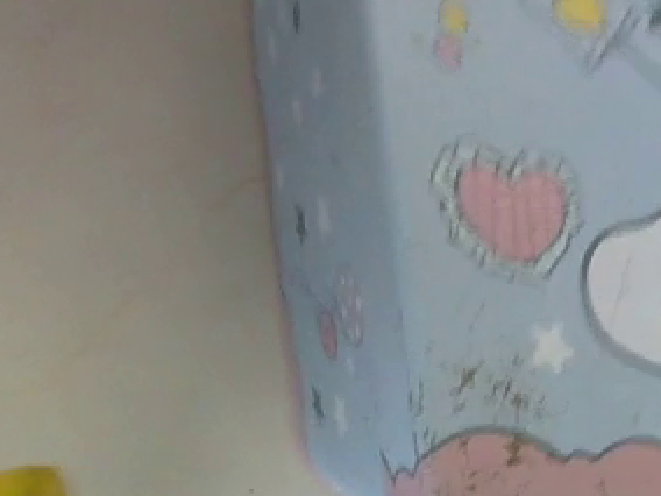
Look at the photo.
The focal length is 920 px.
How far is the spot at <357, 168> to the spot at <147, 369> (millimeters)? 70
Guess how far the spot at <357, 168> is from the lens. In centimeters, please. 12.0
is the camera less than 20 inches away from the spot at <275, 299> yep
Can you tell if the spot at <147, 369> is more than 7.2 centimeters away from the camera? yep
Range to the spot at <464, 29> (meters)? 0.111
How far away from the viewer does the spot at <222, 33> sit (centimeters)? 17.7
